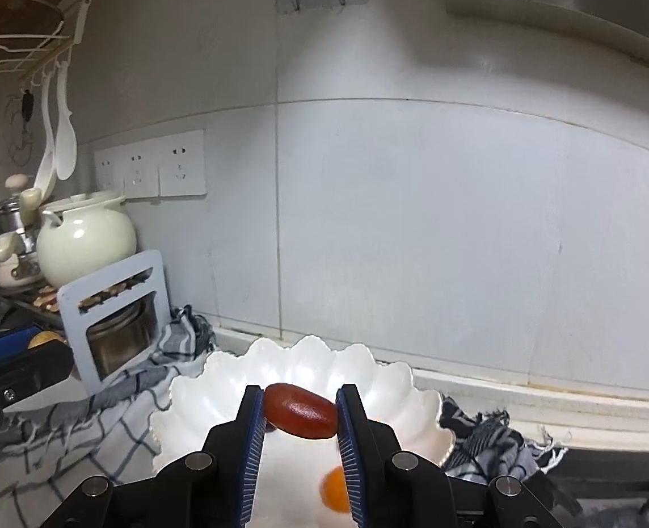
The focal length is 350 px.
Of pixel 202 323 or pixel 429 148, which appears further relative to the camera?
pixel 202 323

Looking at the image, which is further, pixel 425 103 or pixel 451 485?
pixel 425 103

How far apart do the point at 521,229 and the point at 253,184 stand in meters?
0.319

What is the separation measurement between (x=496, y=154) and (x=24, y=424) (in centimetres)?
63.7

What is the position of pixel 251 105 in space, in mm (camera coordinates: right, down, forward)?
(-87, -198, 395)

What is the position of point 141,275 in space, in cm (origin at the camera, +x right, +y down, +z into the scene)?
(-26.4, 1.2, 45.7)

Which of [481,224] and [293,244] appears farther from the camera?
[293,244]

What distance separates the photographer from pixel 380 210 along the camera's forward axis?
1.258ft

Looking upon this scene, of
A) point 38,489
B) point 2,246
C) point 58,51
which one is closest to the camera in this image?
point 38,489

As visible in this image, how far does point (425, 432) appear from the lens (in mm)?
308

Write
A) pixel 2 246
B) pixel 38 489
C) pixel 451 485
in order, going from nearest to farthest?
pixel 451 485
pixel 38 489
pixel 2 246

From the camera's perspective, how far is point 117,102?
0.459 metres

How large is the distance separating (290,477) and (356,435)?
0.261 meters

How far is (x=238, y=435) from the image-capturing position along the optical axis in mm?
84

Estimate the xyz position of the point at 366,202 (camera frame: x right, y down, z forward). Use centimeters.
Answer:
(4.7, -6.8, 38.7)

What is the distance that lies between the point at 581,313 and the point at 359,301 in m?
0.277

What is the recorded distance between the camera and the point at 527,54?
274 mm

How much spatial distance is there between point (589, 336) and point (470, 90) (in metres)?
0.312

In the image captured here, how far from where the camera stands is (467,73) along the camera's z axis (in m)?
0.306

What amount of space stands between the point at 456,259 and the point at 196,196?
34.8 cm

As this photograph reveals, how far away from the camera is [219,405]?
13.91 inches

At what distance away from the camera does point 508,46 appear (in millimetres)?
280

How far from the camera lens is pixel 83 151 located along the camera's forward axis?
0.513 metres
